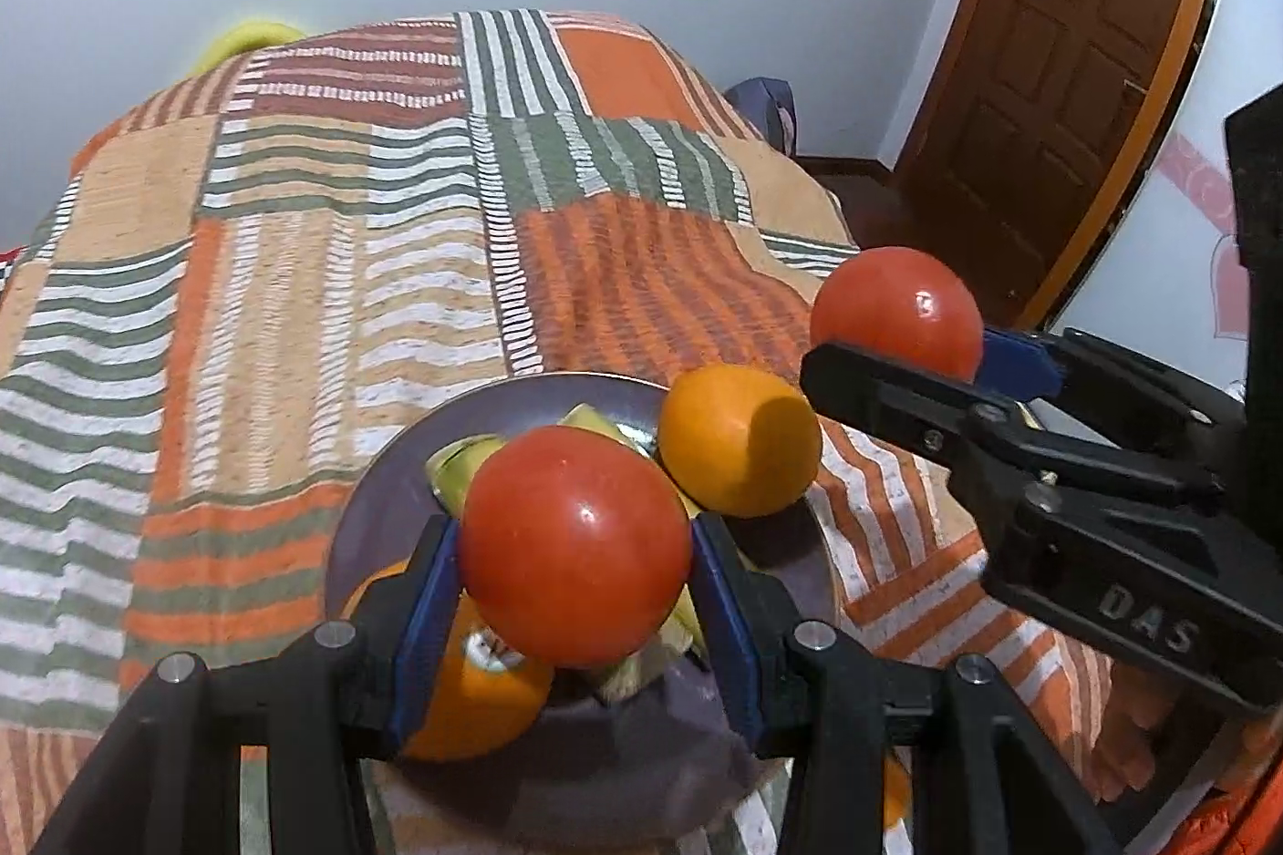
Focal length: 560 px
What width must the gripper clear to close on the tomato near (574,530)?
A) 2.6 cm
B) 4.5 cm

B)

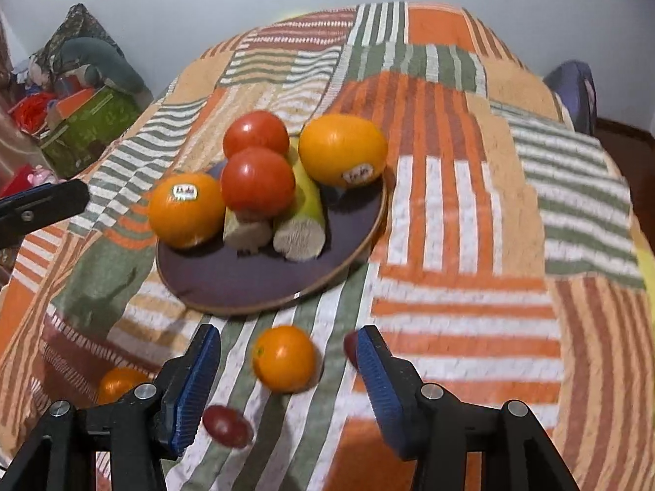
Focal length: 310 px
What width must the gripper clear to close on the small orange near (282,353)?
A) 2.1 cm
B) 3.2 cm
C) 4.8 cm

B)

